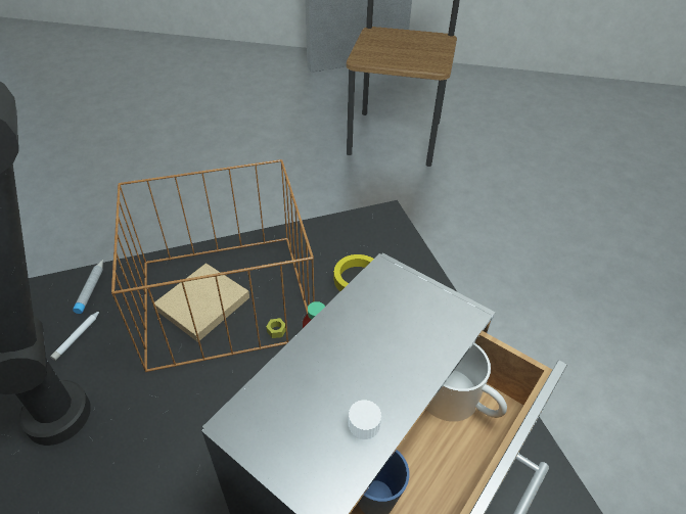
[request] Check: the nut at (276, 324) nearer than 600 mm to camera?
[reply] No.
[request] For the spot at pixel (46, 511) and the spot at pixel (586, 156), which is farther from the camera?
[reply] It would be the spot at pixel (586, 156).
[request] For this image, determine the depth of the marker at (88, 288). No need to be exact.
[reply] The marker at (88, 288) sits about 1056 mm away.
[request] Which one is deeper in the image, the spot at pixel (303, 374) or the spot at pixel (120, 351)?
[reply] I think the spot at pixel (120, 351).
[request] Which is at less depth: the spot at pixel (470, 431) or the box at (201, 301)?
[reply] The spot at pixel (470, 431) is nearer.
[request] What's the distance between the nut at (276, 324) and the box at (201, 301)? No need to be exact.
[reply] Best guess: 154 mm.
